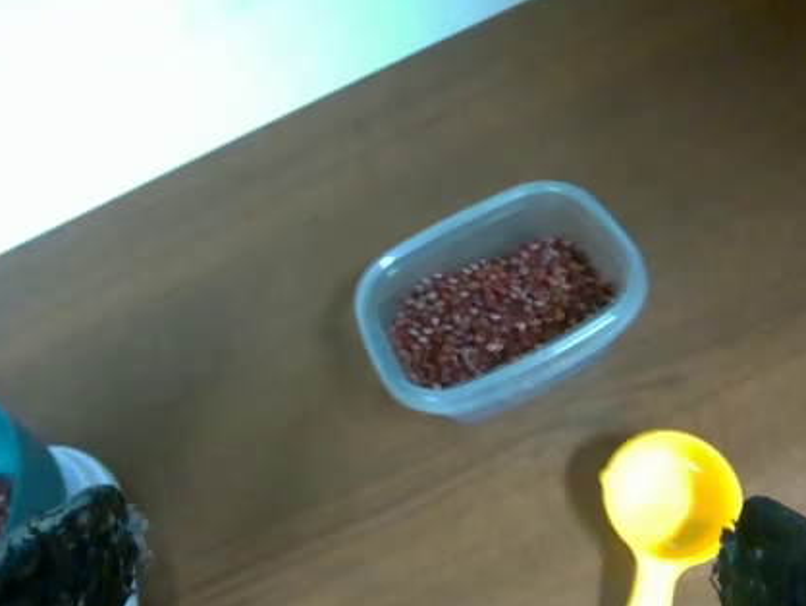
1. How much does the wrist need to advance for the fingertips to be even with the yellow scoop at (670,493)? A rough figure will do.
19 centimetres
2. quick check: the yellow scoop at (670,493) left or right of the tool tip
right
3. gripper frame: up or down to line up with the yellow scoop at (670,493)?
down
